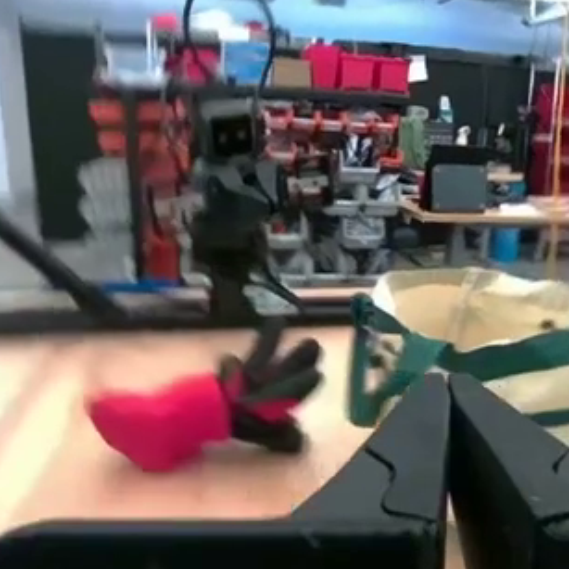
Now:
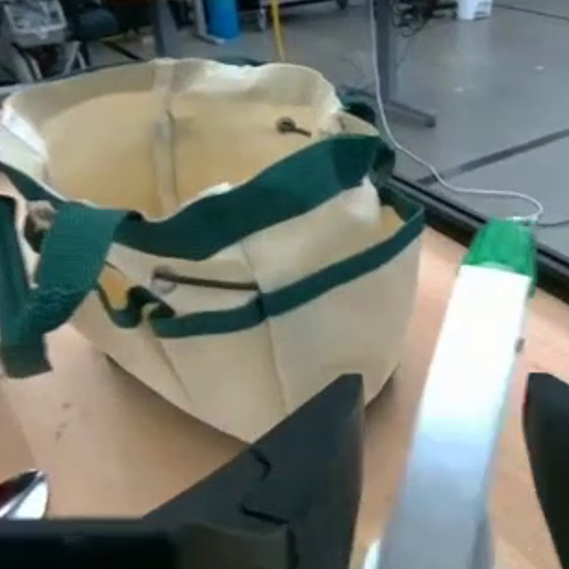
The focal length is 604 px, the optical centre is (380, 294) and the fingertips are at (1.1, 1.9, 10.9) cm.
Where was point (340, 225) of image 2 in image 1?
out of view
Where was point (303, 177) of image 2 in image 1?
[552, 346]
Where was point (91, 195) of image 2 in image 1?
[425, 331]
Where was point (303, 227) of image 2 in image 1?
[546, 378]
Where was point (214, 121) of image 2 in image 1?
[496, 313]
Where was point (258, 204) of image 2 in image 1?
[521, 356]
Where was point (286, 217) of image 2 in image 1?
[537, 369]
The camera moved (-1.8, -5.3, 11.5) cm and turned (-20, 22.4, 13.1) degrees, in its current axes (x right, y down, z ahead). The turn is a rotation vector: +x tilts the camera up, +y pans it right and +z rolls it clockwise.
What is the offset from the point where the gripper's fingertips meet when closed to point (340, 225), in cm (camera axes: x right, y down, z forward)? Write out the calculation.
Same point in image 1: out of view, so can't triangulate
Depth by eye ≈ 22.1 cm
Right of the camera = (x − centre x) × depth / focal length = (340 − 380) × 22.1 / 604 = -1.5 cm
Down from the camera = (y − centre y) × depth / focal length = (225 − 294) × 22.1 / 604 = -2.5 cm
Offset = (right, down, depth) − fingertips = (-1.5, -2.5, 22.1) − (1.1, 1.9, 10.9) = (-2.6, -4.4, 11.2) cm
Would the fingertips close on that exact spot? no
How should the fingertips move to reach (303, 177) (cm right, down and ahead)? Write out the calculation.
Same point in image 1: (552, 346)
Lens distortion: small
Corrected for the turn = (552, 346) rotated by (20, -22.4, -13.1) degrees = (295, 118)
Parallax in y = 118 − 177 = -59 px
Pixels from centre = 118 − 294 = -176 px
Depth = (focal length × move down − pixels from centre × move ahead) / parallax = (604 × (-5.3) − (-176) × 11.5) / (-59) = (-3201.2 − (-2024)) / (-59) = -1177.2 / (-59) = 20.0 cm
Right of the camera = (x − centre x) × depth / focal length = (303 − 380) × 20.0 / 604 = -2.5 cm
Down from the camera = (y − centre y) × depth / focal length = (177 − 294) × 20.0 / 604 = -3.9 cm
Offset = (right, down, depth) − fingertips = (-2.5, -3.9, 20.0) − (1.1, 1.9, 10.9) = (-3.6, -5.8, 9.1) cm
Would the fingertips close on that exact spot? no
